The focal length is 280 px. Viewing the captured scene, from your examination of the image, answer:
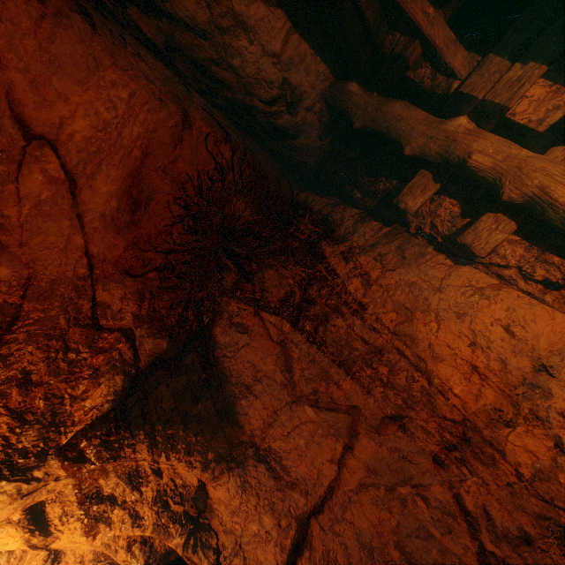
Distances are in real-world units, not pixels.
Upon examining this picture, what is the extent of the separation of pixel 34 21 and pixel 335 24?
7.29ft

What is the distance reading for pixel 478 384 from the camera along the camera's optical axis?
2.31 meters

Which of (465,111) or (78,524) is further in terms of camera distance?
(78,524)

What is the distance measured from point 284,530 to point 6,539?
2812mm

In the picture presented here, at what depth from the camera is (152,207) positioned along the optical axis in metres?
2.65

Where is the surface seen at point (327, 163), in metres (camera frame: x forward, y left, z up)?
(3.80, -0.60, 1.60)

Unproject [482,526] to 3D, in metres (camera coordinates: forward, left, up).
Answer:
(2.30, -1.63, -1.99)

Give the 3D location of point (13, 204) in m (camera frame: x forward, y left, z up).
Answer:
(1.97, 1.87, 0.54)

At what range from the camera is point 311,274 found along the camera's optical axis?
11.2ft

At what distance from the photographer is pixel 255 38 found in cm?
254

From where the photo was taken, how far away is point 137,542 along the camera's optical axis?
3.33 meters

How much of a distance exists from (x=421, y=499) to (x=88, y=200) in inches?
152

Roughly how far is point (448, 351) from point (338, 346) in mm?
1019

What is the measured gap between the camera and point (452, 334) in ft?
8.03

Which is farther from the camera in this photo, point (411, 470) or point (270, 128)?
point (270, 128)

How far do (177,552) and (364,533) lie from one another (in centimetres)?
216

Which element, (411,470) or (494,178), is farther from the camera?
(411,470)

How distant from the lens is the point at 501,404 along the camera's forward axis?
2.21m

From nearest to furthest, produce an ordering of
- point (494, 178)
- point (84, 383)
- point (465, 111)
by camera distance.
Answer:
point (494, 178), point (465, 111), point (84, 383)

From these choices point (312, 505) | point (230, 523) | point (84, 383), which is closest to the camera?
point (84, 383)

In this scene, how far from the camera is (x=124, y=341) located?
2.93 metres

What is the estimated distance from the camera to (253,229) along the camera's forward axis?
279cm

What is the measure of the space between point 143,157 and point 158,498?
375 centimetres
